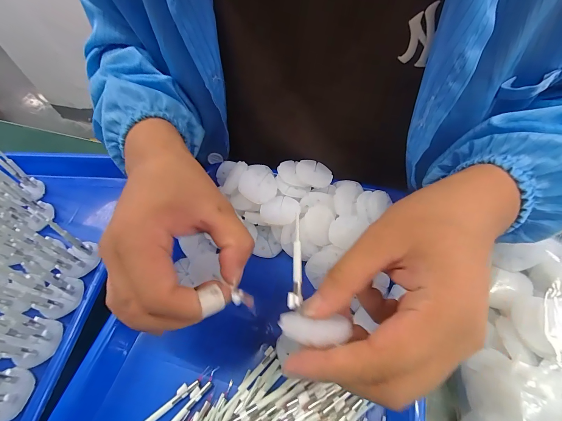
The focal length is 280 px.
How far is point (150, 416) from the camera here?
0.211 metres

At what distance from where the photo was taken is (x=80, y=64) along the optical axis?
1.438 metres

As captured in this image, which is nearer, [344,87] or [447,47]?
[447,47]

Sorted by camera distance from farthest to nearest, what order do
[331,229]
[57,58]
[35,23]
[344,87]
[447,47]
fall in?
[57,58]
[35,23]
[331,229]
[344,87]
[447,47]

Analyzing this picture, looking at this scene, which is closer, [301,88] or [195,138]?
[301,88]

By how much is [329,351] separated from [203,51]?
0.228m

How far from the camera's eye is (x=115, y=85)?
0.243 m

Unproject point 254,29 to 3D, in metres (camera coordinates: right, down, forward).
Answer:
(-0.020, -0.138, 0.212)

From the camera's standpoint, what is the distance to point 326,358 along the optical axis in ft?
0.448

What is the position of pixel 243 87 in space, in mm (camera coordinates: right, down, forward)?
(-33, -111, 252)

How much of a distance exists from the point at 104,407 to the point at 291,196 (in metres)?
0.234

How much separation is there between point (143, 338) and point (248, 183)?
0.169 metres

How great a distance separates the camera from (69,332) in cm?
23.1

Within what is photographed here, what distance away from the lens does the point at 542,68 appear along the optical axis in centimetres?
19.1

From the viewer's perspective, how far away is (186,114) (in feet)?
0.868

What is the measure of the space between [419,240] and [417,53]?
13.7 centimetres

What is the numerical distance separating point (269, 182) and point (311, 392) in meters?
0.182

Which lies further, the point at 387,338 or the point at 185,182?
the point at 185,182

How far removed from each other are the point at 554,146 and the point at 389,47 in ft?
0.404

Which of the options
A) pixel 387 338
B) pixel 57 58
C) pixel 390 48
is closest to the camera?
pixel 387 338

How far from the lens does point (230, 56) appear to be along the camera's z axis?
0.235m

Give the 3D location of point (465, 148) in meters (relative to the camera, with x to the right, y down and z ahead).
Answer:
(0.139, -0.047, 0.211)

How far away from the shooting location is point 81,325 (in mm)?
236
